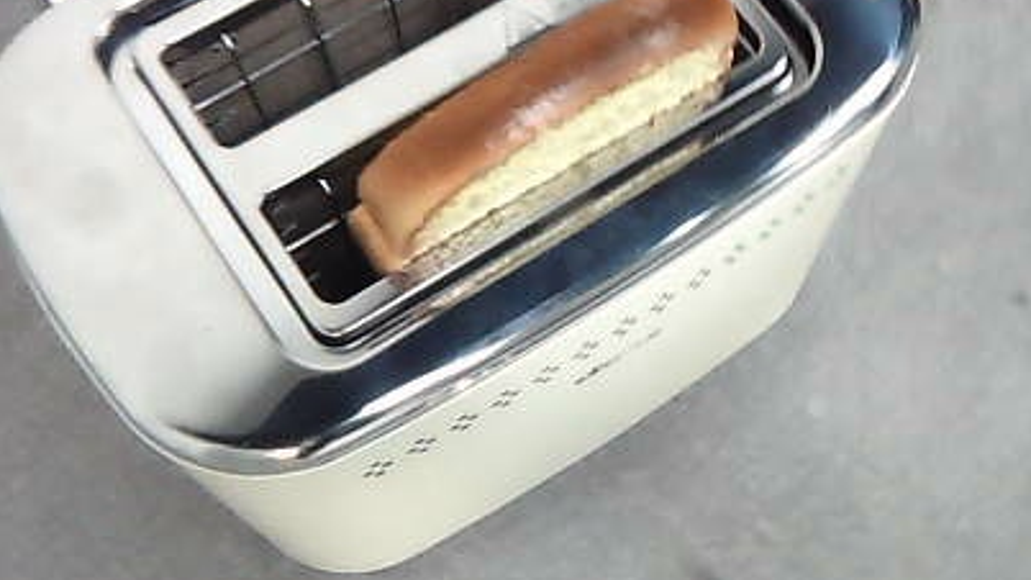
If this image were shown on a transparent display and viewed from its front, is the brown crust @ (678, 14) to the left or right of the toaster?

right

If a text caption were centered exactly between the brown crust and the toaster, on which side of the caption would the brown crust be: right or left?

right

